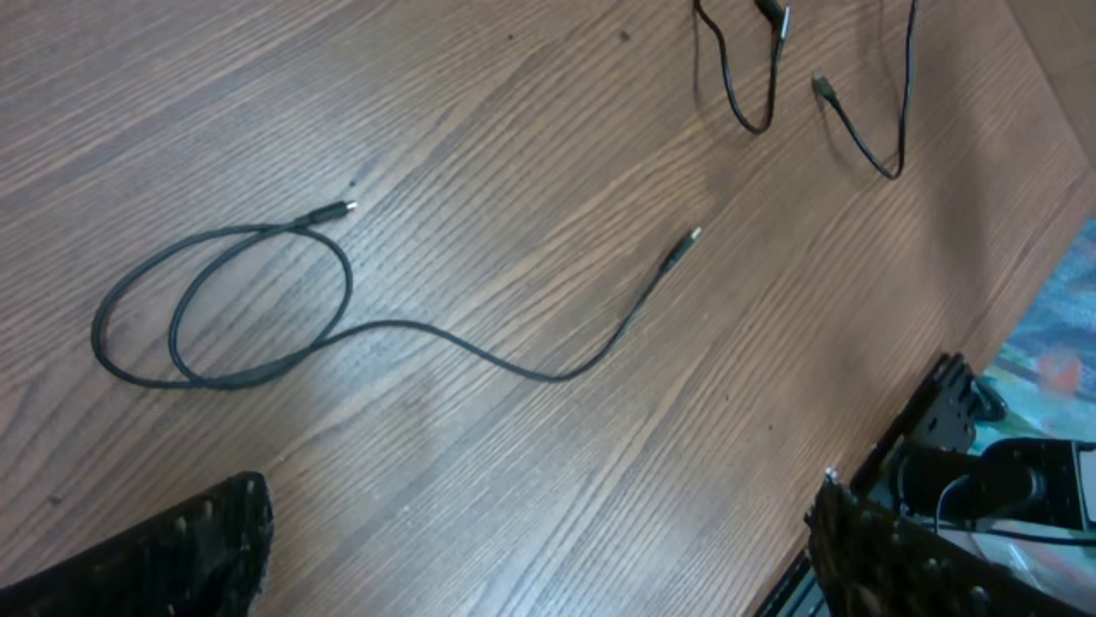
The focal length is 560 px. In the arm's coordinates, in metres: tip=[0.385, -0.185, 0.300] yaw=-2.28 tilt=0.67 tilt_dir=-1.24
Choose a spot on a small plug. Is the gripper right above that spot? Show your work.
Small plug: at (690, 239)
Spot straight below the gripper: (380, 403)
Offset right in the picture ≈ 0.252 m
Offset up in the picture ≈ 0.137 m
Picture right, in the arm's axes = (cos(yaw), sin(yaw)) = (cos(-2.28), sin(-2.28)) = (-0.651, -0.759)
Picture up, in the arm's axes = (-sin(yaw), cos(yaw)) = (0.759, -0.651)
Move = offset right × picture right + offset up × picture up = 0.252 × (-0.651, -0.759) + 0.137 × (0.759, -0.651) = (-0.060, -0.280) m
New position = tip + move = (0.385, -0.185) + (-0.060, -0.280) = (0.325, -0.465) m
Distance to move = √((-0.060)² + (-0.280)²) = 0.286 m
Lined up (within 0.02 m)? 0.286 ≥ 0.02, so no
